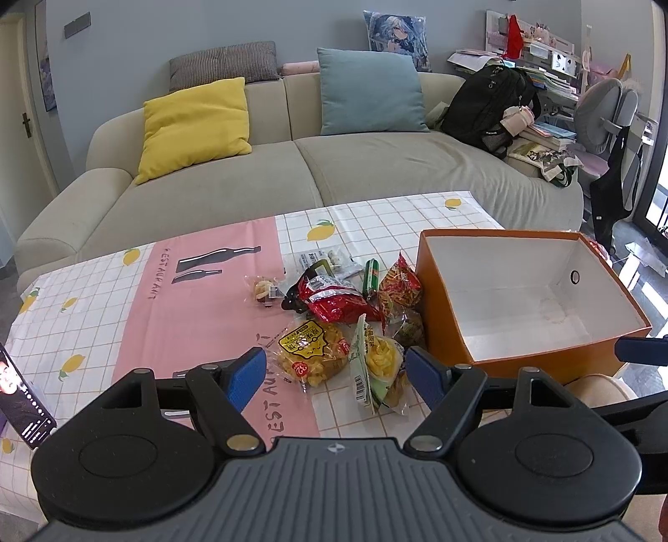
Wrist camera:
The yellow bag near (311, 352): less than 20 cm from camera? Reply YES or NO.

NO

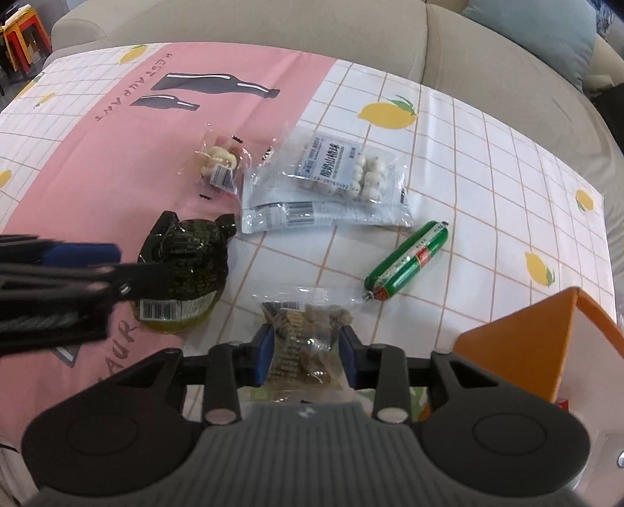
The small cake pack near (218, 168): less than 10 cm from camera? Reply YES or NO.

NO

